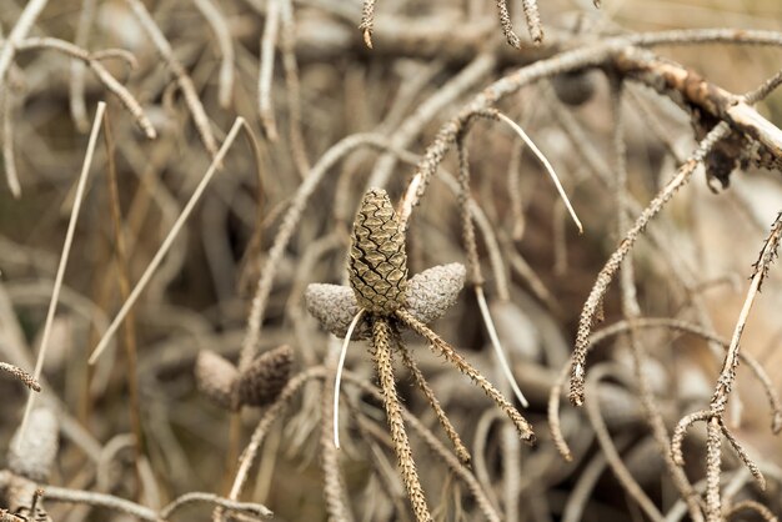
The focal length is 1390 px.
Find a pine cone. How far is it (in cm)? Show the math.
Location: (379, 256)
Opposite edges: (374, 189), (381, 315)
Size in pixels = √((381 - 374)² + (315 - 189)²) = 126 px
Physical size ≈ 4.2 cm
Depth = focal length × physical size / size in pixels = 1390 × 4.2 / 126 = 46.3 cm
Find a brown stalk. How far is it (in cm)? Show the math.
Location: (126, 291)
Opposite edges: (108, 119), (141, 493)
Size in pixels = √((141 - 108)² + (493 - 119)²) = 375 px
Physical size ≈ 16.8 cm
Depth = focal length × physical size / size in pixels = 1390 × 16.8 / 375 = 62.3 cm
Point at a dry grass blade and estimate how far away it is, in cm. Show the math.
Location: (64, 261)
Opposite edges: (19, 441), (101, 101)
Size in pixels = √((101 - 19)² + (441 - 101)²) = 350 px
Physical size ≈ 14.2 cm
Depth = focal length × physical size / size in pixels = 1390 × 14.2 / 350 = 56.4 cm
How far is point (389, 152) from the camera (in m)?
0.66
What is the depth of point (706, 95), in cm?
57.6
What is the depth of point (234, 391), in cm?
57.9
